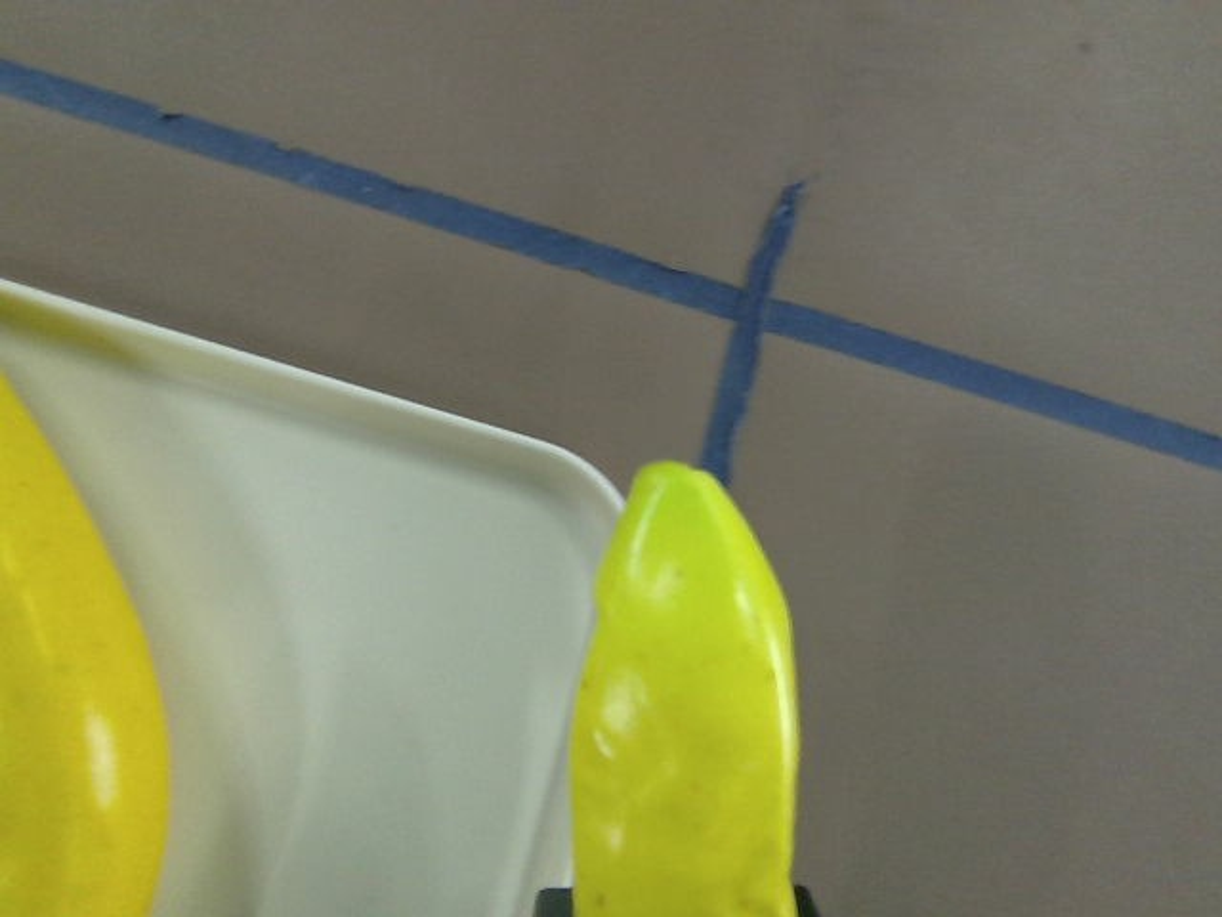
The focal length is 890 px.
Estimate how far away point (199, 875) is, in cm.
21.5
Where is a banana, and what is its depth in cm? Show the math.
Position in the image: (684, 717)
Edge pixels: (579, 689), (795, 689)
Size in pixels = 795 - 579 = 216 px
Real size: about 3.6 cm
Depth = focal length * real size / size in pixels = 890 * 3.6 / 216 = 14.8 cm
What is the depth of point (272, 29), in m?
0.245
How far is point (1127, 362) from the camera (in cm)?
25.5
